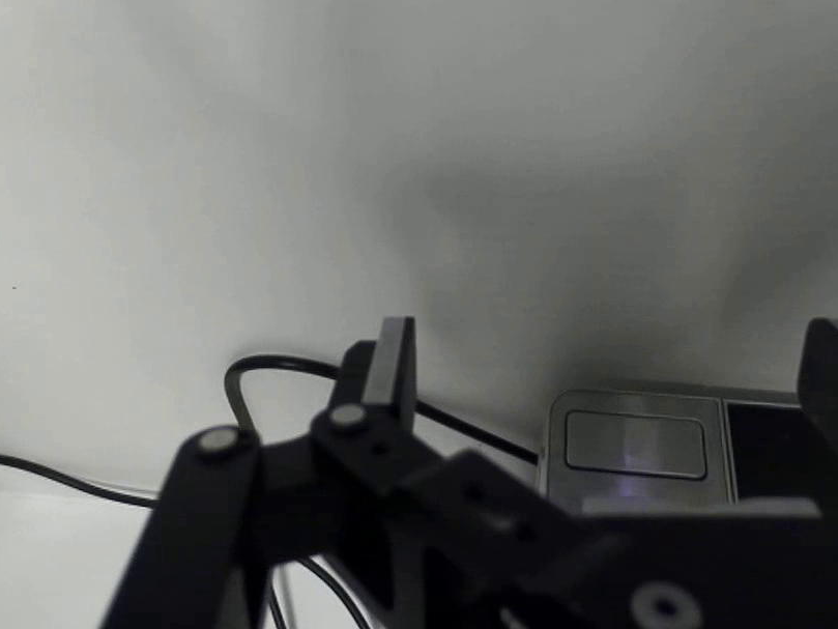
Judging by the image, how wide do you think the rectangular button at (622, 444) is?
Best guess: 2.5 centimeters.
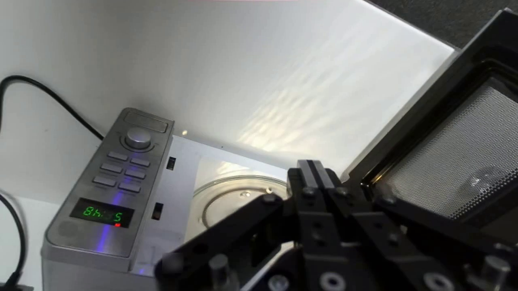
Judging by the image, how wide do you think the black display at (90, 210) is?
Best guess: 2.1 centimeters.
